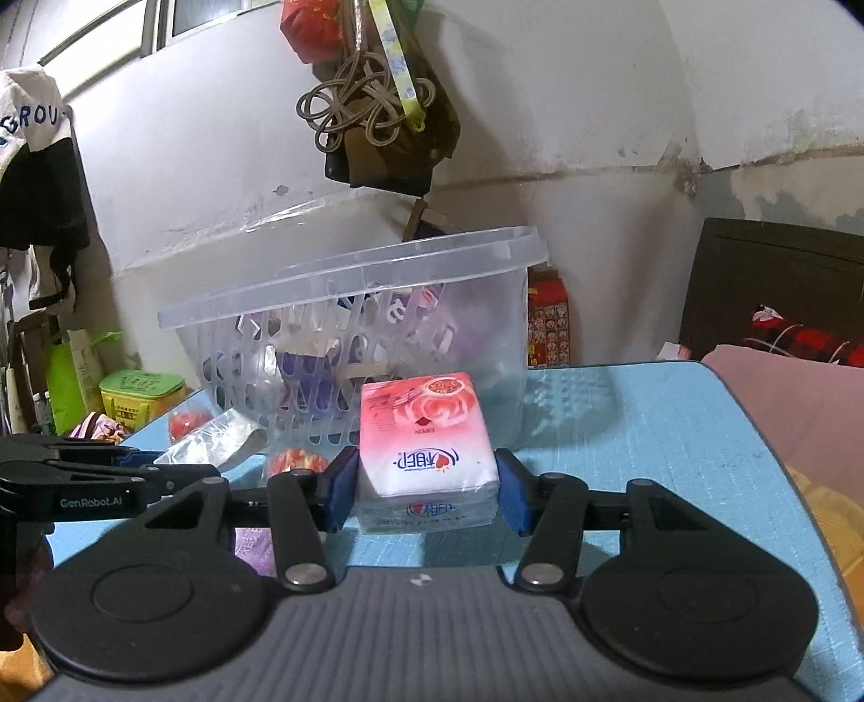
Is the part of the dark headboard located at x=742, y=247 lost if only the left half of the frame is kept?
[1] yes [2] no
1
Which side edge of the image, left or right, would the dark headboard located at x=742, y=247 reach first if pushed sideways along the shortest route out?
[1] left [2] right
2
